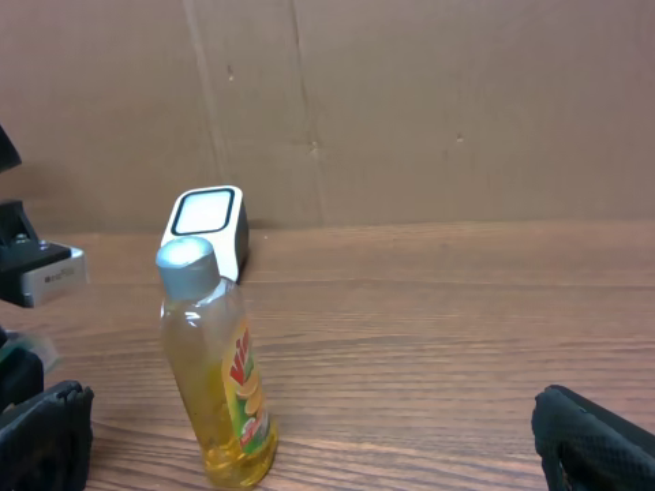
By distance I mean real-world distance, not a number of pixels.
Query: How distant is pixel <378, 423> from pixel <56, 371>?
Result: 31.3 cm
Query: How far is pixel <494, 203> from me, looking through this camera?
Result: 59.2 cm
Query: Which is further into the scene, pixel <378, 423> or pixel <56, 371>?
Result: Pixel <56, 371>
Query: In terms of distance from the camera, does pixel <444, 396> exceed pixel <453, 212>? (yes/no)
Result: No
Query: If I'm looking through this camera, how far away is pixel <220, 284>?
Result: 24.6 cm
Query: What's the distance from my viewpoint to pixel <96, 278>?
Result: 59.1 cm
Query: Distance of pixel <96, 278> relative to pixel <494, 203>?
Result: 54.4 cm
Query: what is distance between pixel <220, 284> and pixel <444, 396>
Result: 19.6 cm
